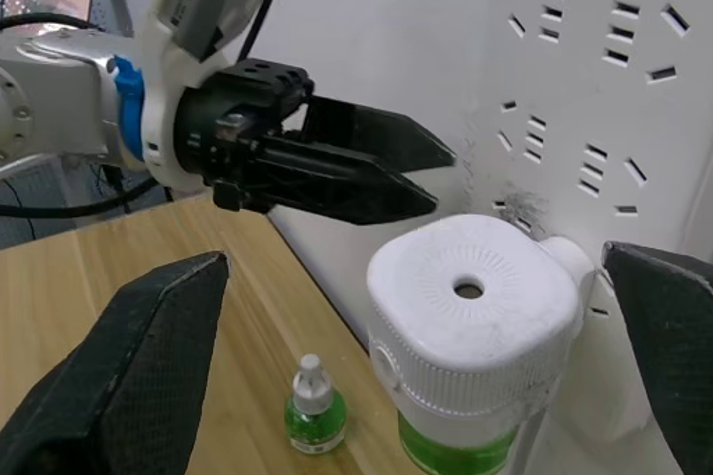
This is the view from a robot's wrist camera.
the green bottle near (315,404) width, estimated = 1.6 in
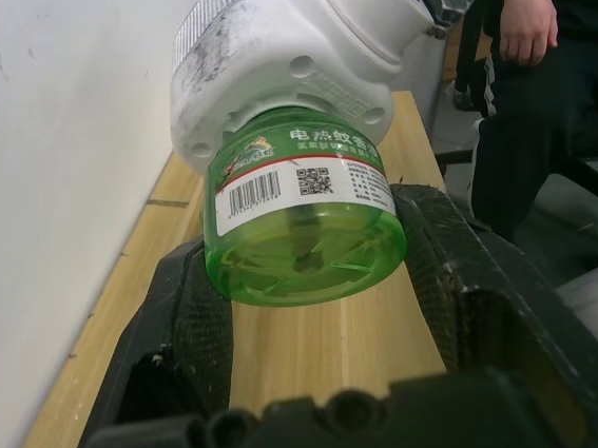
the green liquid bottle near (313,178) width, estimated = 1.5 in
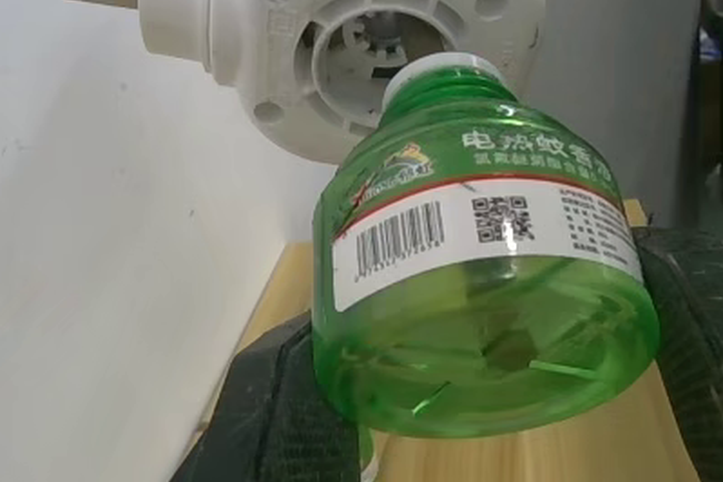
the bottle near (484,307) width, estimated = 1.5 in
